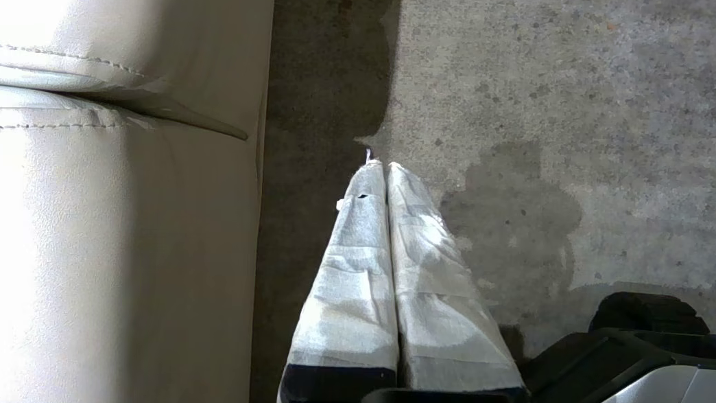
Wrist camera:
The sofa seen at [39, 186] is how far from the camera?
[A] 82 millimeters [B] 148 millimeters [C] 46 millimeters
[B]
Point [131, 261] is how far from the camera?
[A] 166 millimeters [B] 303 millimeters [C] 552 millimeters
[A]
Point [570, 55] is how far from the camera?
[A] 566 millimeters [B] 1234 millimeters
[A]
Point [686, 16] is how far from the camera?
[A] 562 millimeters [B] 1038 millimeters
[A]
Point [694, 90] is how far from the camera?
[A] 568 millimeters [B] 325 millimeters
[A]
